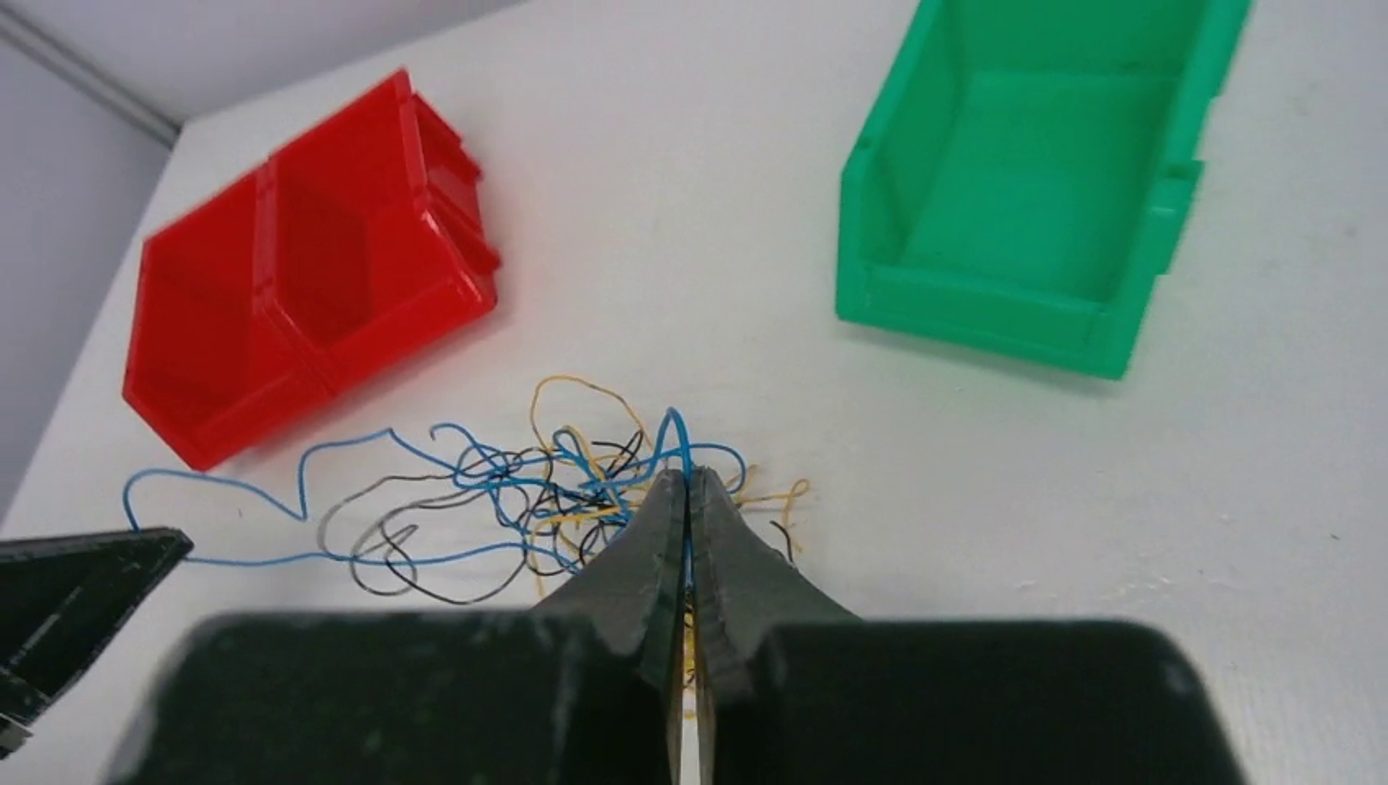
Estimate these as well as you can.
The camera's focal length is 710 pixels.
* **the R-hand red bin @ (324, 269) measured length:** 11 in
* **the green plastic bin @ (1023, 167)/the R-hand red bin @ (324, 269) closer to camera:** the green plastic bin
